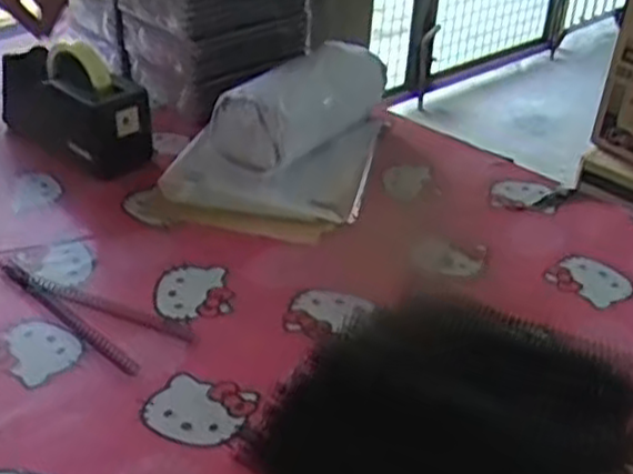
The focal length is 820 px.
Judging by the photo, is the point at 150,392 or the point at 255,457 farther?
the point at 150,392

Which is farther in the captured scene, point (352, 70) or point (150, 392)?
point (352, 70)

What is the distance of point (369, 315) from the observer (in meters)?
0.70

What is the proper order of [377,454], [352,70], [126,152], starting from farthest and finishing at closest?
[352,70]
[126,152]
[377,454]

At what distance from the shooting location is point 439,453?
1.919 feet

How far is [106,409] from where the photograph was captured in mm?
640

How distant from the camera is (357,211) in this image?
906mm

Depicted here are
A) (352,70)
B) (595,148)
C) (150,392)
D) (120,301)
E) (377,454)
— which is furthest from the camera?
(595,148)

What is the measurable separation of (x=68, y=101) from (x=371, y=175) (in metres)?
0.35

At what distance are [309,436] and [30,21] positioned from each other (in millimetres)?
727

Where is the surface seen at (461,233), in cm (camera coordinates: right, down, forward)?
(15.4, -0.4, 87.3)

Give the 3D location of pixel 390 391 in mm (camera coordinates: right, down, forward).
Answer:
(54, 113, 598)

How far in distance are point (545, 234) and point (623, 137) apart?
4.184 feet

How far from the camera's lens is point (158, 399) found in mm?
649

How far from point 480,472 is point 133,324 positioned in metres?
0.33

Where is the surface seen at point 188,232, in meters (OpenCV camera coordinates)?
(-0.130, -0.004, 0.838)

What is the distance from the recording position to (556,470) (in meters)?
0.58

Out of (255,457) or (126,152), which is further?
(126,152)

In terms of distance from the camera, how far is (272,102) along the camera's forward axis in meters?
0.90

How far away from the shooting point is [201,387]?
66.2cm

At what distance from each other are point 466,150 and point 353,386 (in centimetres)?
47.2

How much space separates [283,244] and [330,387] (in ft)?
0.86

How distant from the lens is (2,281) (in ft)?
2.52
